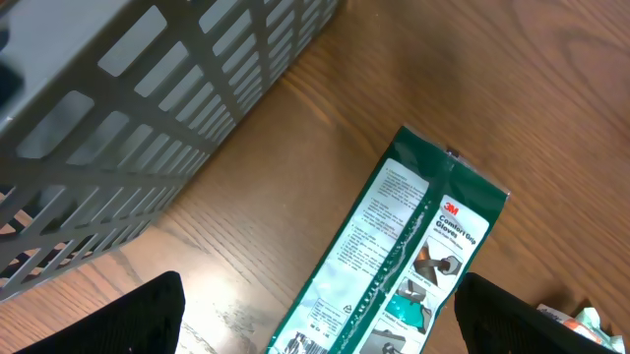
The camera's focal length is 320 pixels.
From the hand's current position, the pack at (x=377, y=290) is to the right.
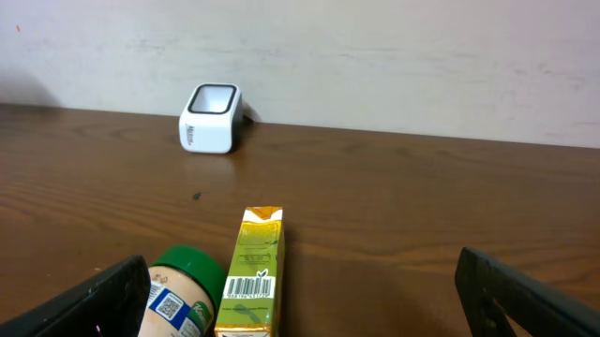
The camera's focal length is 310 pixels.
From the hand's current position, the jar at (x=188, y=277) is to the left.
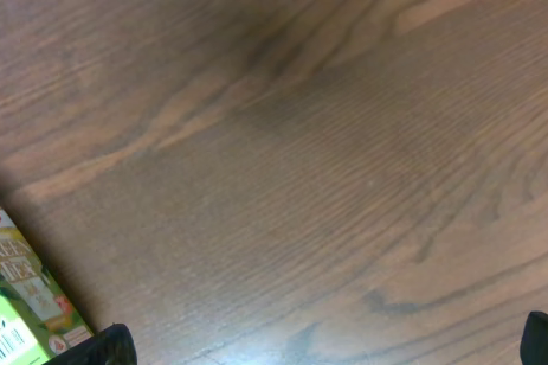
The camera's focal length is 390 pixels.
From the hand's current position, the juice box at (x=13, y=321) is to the left.
